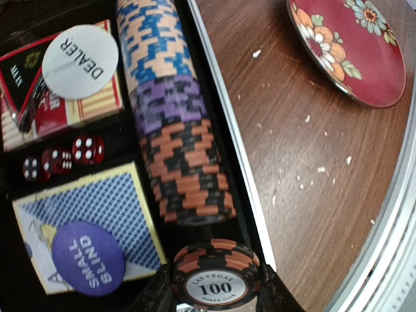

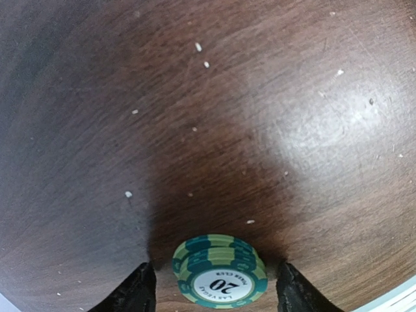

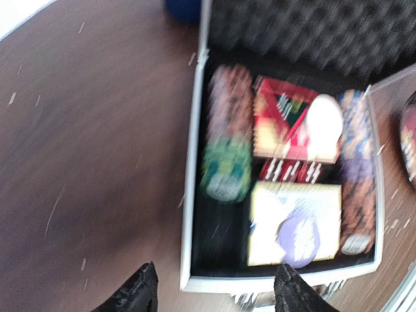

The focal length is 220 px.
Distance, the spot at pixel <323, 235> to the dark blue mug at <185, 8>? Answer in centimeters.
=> ~29.2 centimetres
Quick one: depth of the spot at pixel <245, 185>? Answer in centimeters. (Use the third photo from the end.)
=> The spot at pixel <245, 185> sits about 11.4 centimetres away.
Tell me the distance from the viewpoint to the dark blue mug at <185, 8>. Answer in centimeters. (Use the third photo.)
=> About 22.2 centimetres.
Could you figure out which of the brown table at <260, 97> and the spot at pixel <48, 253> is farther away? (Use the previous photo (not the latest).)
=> That would be the spot at pixel <48, 253>.
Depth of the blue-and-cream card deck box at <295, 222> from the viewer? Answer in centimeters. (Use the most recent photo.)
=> The depth is 17.5 centimetres.
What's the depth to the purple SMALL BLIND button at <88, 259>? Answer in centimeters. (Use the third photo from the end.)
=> Somewhere near 9.9 centimetres.
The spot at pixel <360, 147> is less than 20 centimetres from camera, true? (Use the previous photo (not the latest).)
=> yes
